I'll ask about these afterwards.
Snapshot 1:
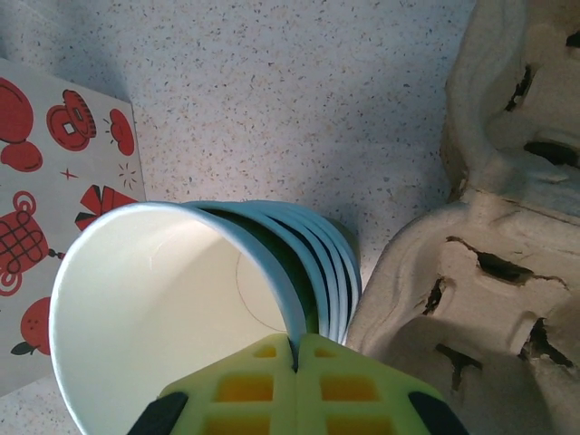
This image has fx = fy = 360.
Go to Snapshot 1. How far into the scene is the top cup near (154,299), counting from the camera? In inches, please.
5.8

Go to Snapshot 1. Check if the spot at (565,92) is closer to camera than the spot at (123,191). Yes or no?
Yes

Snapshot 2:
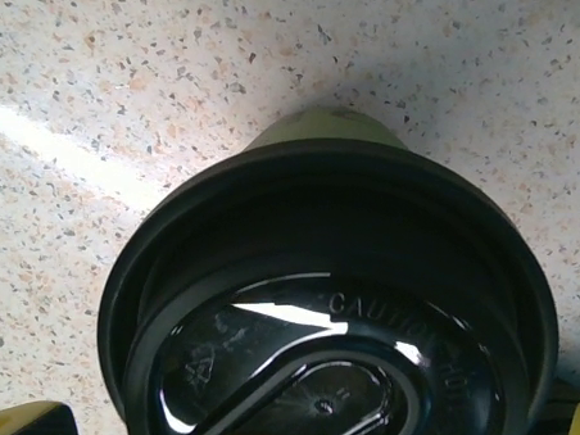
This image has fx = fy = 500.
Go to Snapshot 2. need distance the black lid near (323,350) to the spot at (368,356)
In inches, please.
0.3

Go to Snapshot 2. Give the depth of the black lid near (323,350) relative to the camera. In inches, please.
3.1

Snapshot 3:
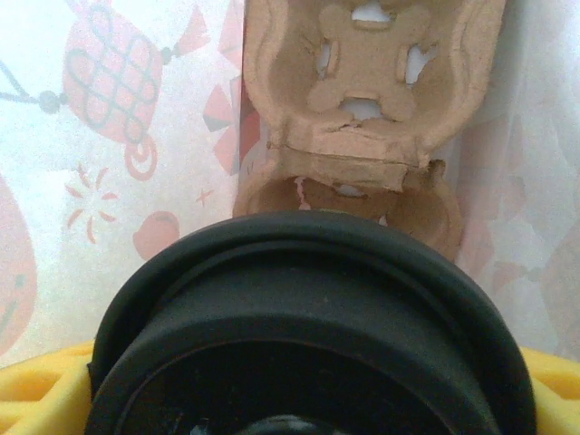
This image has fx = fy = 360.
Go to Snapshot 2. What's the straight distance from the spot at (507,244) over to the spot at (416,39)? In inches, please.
4.4

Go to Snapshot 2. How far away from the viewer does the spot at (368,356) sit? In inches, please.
3.1

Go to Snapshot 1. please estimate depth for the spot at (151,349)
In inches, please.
5.7

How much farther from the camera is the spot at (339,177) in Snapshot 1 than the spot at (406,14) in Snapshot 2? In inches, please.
4.2

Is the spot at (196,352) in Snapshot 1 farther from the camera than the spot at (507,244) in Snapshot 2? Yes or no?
Yes

